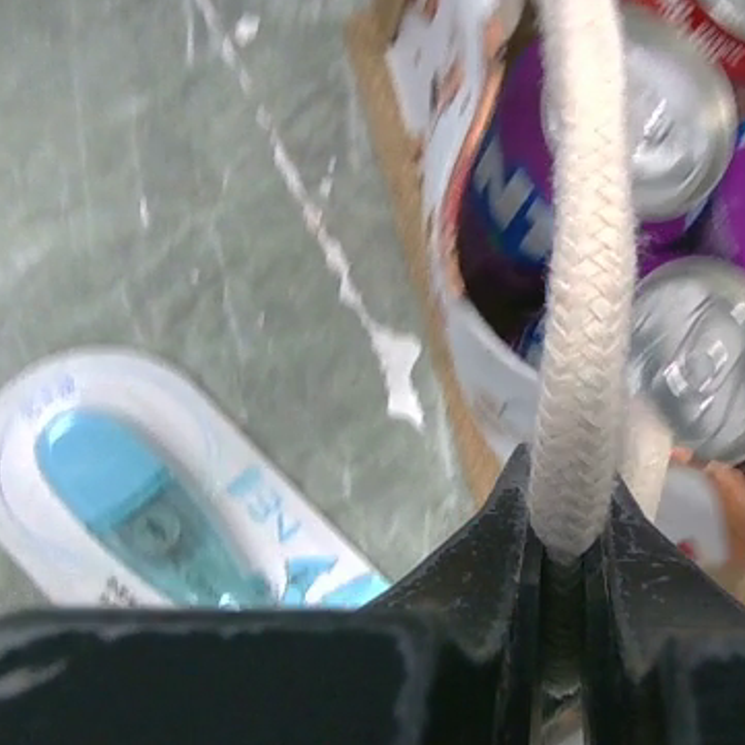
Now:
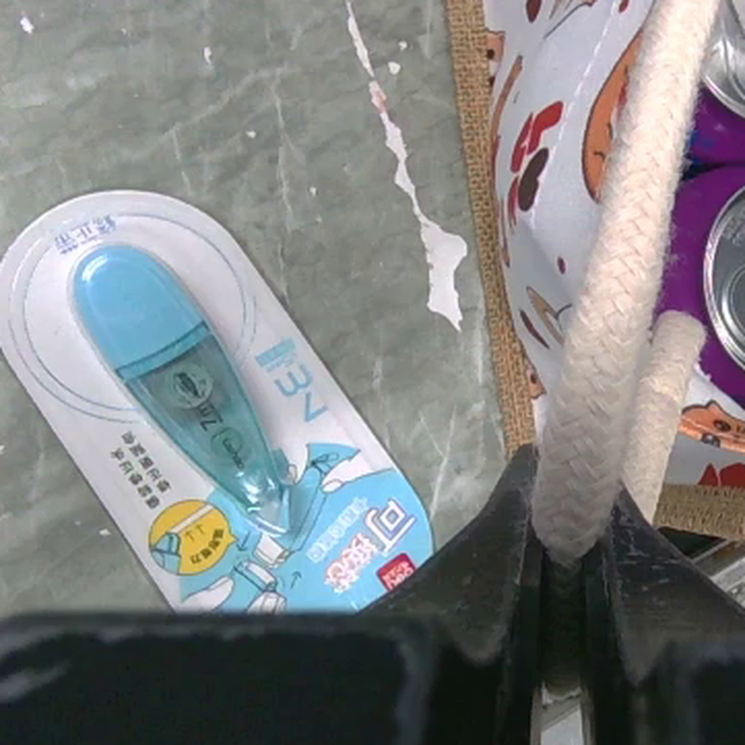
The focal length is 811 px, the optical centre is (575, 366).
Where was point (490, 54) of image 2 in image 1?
[416, 157]
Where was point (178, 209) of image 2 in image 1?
[133, 360]
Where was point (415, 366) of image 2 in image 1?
[383, 470]
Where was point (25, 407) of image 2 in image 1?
[11, 570]
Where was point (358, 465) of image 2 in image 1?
[338, 574]
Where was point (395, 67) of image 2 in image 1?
[326, 186]
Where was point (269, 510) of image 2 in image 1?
hidden
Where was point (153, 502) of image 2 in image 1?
hidden
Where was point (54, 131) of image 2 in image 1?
[8, 307]
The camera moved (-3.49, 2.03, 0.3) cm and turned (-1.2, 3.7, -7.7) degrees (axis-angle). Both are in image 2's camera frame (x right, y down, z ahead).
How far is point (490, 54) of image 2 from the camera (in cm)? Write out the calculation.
Same point in image 1: (416, 157)
Lens distortion: small
With the camera's turn undone = (416, 157) rotated by (1.2, -3.7, 7.7) degrees = (391, 112)
Disparity in x = 391 - 490 = -99 px
Pixels from centre = 391 - 575 = -184 px
Depth = (focal length * move right - pixels from centre * move ahead) / disparity = (811 * (-3.49) - (-184) * 0.3) / (-99) = (-2830.39 - (-55.2)) / (-99) = -2775.19 / (-99) = 28.0 cm
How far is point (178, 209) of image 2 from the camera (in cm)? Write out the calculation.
Same point in image 1: (133, 360)
Lens distortion: small
With the camera's turn undone = (133, 360) rotated by (1.2, -3.7, 7.7) degrees = (68, 277)
Disparity in x = 68 - 178 = -110 px
Pixels from centre = 68 - 575 = -507 px
Depth = (focal length * move right - pixels from centre * move ahead) / disparity = (811 * (-3.49) - (-507) * 0.3) / (-110) = (-2830.39 - (-152.1)) / (-110) = -2678.29 / (-110) = 24.3 cm
